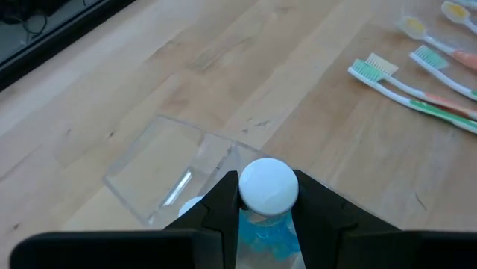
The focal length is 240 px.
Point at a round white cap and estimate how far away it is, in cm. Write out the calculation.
Location: (269, 180)
Edge pixels: (239, 187), (297, 187)
Apparent span = 297 - 239 = 58 px
Real span: about 2.1 cm
Distance from the camera = focal length * real span / apparent span = 240 * 2.1 / 58 = 8.7 cm
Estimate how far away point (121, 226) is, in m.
0.206
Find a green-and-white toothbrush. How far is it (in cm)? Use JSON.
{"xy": [361, 70], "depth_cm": 24.5}
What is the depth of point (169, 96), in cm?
26.9
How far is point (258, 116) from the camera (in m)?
0.246
